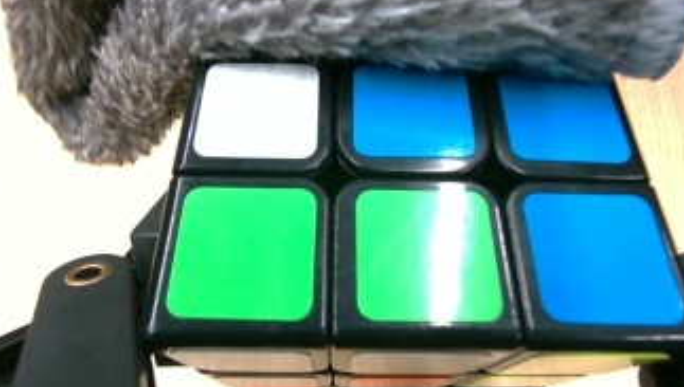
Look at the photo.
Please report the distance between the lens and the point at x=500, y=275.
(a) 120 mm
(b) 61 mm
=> (b) 61 mm
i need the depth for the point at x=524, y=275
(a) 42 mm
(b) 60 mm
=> (b) 60 mm
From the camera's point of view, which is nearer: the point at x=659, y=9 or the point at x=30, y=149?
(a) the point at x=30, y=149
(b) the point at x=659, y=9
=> (b) the point at x=659, y=9
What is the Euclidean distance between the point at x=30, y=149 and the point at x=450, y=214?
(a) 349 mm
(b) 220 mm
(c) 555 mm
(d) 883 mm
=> (b) 220 mm
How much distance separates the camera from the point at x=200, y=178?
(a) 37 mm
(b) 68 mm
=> (b) 68 mm
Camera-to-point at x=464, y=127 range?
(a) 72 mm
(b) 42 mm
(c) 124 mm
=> (a) 72 mm
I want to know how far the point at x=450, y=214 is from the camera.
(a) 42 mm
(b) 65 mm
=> (b) 65 mm
